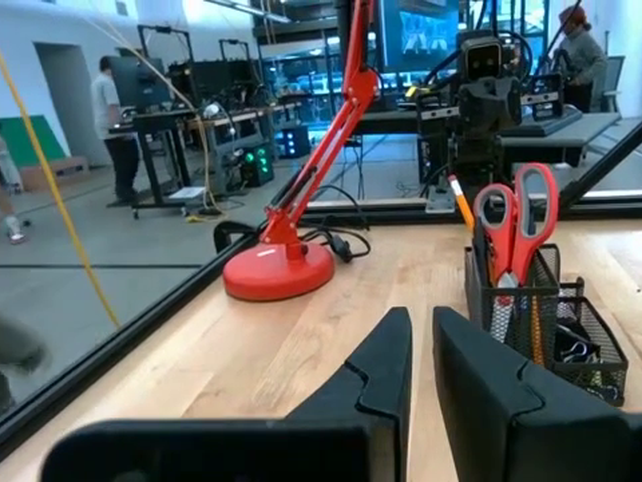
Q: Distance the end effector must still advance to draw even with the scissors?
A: 232 millimetres
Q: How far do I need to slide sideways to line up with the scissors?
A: right 102 millimetres
